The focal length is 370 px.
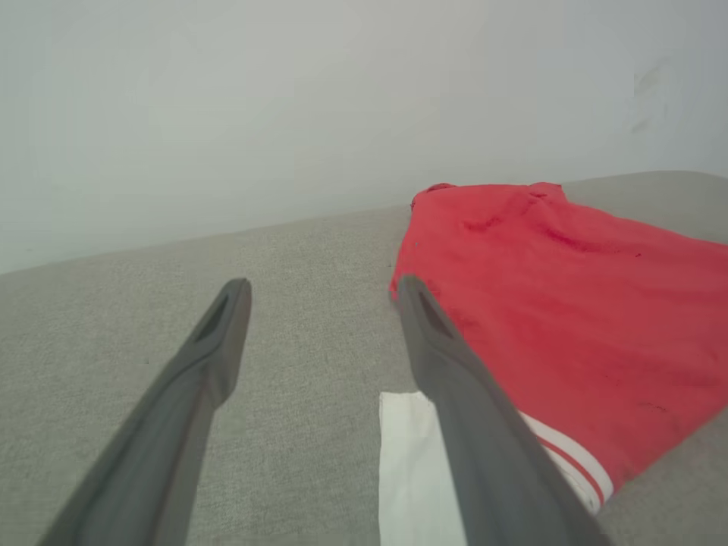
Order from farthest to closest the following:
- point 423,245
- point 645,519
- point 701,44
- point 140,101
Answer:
point 701,44, point 140,101, point 423,245, point 645,519

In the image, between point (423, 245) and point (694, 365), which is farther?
point (423, 245)

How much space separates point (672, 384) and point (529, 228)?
0.184 metres

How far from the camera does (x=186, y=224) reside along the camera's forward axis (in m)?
0.577

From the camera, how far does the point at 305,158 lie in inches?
22.61

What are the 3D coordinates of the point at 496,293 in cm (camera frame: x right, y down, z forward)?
(10.2, 1.6, 29.4)

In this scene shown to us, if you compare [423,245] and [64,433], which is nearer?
[64,433]

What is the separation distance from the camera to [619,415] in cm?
20.3

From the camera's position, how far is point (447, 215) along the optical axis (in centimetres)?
37.3

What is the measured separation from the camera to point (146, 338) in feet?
0.895

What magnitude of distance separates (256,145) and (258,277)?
29.2 cm

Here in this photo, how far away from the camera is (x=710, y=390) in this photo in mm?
208

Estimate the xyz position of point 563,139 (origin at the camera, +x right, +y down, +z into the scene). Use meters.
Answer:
(0.369, -0.249, 0.697)

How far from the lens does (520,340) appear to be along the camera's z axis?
25.4 centimetres

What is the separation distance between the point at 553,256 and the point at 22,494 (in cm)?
40.1

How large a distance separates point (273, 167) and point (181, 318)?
34.3 cm

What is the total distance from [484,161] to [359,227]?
36.9 centimetres

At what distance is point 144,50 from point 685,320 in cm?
61.7

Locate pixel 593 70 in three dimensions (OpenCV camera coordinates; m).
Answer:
(0.395, -0.350, 0.638)

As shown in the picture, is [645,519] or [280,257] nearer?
[645,519]

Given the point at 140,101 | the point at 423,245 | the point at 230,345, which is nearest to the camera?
the point at 230,345

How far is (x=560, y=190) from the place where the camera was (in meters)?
0.447

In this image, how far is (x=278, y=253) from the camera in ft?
1.220
